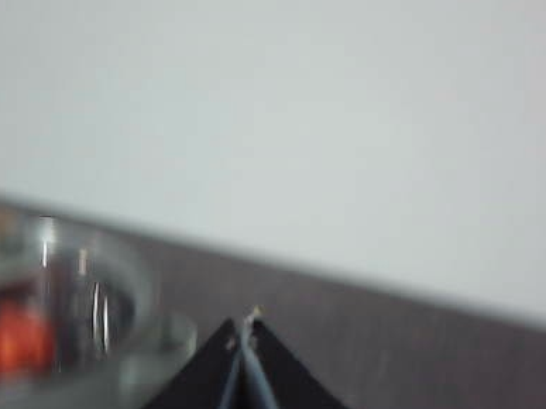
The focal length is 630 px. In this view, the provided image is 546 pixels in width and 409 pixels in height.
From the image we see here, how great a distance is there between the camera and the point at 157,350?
0.452 metres

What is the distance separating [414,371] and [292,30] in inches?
16.53

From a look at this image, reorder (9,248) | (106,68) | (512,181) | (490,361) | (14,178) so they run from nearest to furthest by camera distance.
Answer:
1. (9,248)
2. (490,361)
3. (512,181)
4. (106,68)
5. (14,178)

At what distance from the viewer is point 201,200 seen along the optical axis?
90.2cm

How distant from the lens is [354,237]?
846 millimetres

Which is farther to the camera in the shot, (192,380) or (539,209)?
(539,209)

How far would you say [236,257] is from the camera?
0.881 m

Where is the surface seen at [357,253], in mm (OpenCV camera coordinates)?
(113, 65, 853)

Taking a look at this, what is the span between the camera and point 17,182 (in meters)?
0.988

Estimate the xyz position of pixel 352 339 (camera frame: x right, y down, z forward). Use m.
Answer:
(0.087, 0.150, 0.709)

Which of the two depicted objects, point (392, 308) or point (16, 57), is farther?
point (16, 57)

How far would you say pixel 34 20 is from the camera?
0.884 m

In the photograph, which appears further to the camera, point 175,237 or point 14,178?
point 14,178

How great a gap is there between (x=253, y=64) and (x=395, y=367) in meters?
0.405

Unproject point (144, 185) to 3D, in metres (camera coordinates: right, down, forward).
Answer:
(-0.188, -0.028, 0.921)

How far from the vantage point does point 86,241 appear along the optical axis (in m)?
0.527

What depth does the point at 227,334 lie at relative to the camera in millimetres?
120

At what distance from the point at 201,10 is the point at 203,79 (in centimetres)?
8.7

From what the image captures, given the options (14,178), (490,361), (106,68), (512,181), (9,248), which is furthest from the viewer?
(14,178)

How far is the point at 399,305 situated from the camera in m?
0.796

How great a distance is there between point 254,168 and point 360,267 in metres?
0.195

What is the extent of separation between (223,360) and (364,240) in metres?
0.747

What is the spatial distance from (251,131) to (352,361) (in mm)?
331
